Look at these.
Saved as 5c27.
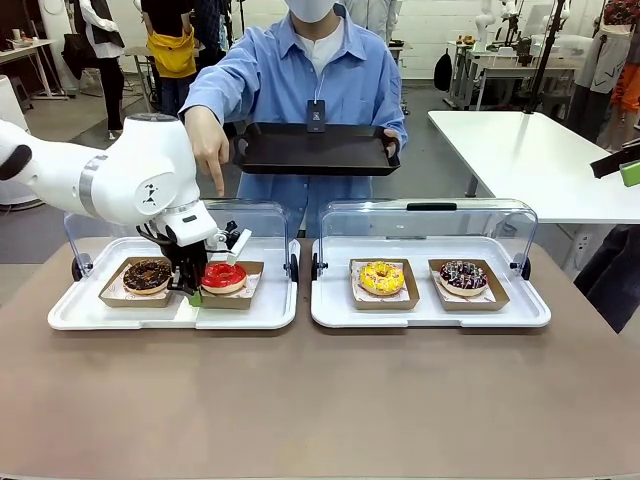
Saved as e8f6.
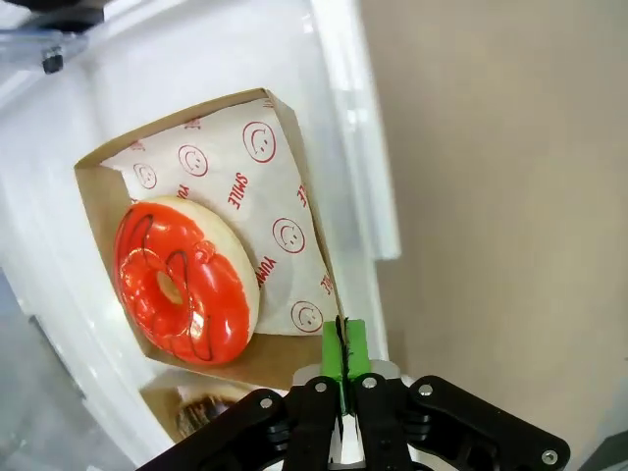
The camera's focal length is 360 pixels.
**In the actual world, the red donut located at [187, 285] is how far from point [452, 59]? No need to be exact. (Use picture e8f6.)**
It comes to 181 millimeters.

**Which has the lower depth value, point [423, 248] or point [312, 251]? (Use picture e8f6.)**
It's point [312, 251].

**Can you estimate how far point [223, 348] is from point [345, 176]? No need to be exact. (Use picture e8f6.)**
About 109 millimeters, straight-line.

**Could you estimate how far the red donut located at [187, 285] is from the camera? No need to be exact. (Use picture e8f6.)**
Somewhere near 151 millimeters.

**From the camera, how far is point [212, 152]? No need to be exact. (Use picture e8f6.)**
Around 154 millimeters.

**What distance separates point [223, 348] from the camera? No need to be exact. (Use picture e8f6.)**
Approximately 162 millimeters.

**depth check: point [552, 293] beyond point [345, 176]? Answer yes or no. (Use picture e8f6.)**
yes

